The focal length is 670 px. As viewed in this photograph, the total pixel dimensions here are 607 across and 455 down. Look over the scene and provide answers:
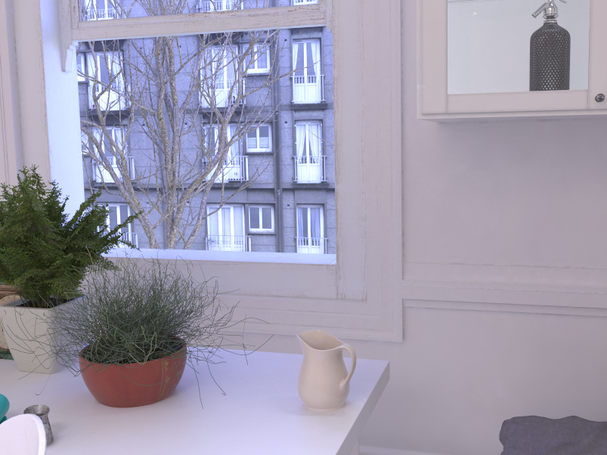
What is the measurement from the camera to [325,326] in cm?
207

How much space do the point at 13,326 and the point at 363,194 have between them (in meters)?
1.02

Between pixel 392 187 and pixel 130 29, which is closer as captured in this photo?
pixel 392 187

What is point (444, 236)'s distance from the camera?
1.93m

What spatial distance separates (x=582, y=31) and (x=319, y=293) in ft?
3.59

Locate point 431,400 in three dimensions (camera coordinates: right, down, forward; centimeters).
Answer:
(38, 52, 201)

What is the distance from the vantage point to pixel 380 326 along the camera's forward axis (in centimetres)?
202

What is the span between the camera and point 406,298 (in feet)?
6.45

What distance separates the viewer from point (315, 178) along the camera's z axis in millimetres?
5519

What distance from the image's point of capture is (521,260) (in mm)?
1873

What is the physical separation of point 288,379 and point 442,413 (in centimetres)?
62

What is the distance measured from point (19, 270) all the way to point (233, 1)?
1.10 metres

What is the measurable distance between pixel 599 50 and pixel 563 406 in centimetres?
102

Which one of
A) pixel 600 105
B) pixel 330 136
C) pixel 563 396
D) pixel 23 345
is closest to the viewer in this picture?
pixel 600 105

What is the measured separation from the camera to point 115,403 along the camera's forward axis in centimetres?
148

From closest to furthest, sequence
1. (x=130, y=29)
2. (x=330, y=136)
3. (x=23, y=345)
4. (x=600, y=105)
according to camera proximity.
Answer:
(x=600, y=105)
(x=23, y=345)
(x=130, y=29)
(x=330, y=136)

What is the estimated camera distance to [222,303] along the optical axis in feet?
7.15

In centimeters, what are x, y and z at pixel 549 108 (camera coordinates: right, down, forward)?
(54, -26, 143)

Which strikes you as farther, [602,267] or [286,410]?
[602,267]

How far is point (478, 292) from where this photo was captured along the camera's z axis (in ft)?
6.23

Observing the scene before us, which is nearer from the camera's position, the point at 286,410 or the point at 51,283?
the point at 286,410

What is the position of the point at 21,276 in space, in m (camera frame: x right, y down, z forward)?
(-0.68, 0.12, 1.65)

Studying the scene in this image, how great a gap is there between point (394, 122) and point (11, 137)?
4.37ft
